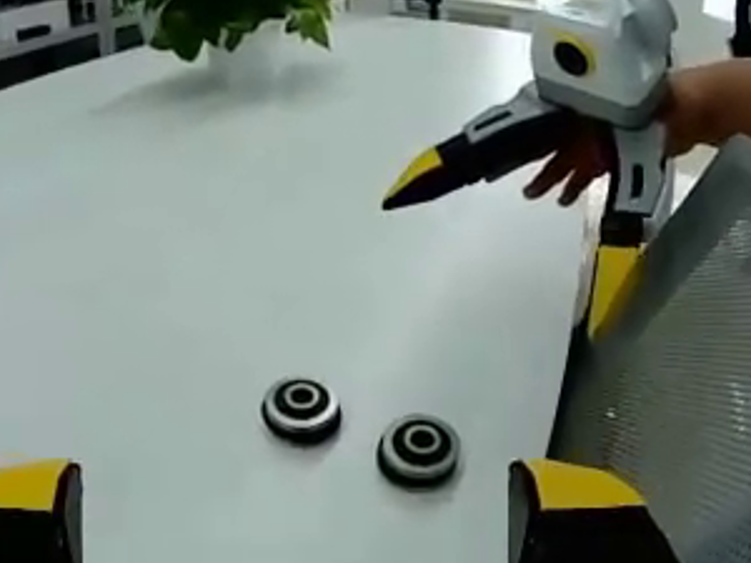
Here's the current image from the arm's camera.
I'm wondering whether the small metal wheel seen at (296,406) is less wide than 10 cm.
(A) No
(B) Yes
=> B
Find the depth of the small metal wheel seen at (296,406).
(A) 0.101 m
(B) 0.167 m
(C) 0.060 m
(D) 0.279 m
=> D
